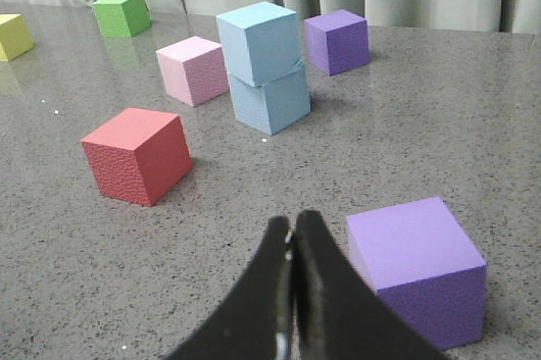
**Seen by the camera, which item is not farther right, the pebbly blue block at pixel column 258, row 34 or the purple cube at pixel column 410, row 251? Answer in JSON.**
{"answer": "the pebbly blue block"}

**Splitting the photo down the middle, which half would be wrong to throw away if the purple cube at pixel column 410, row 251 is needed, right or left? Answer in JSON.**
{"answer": "right"}

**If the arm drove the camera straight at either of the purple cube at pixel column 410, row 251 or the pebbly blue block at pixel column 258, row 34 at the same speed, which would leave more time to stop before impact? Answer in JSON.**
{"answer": "the pebbly blue block"}

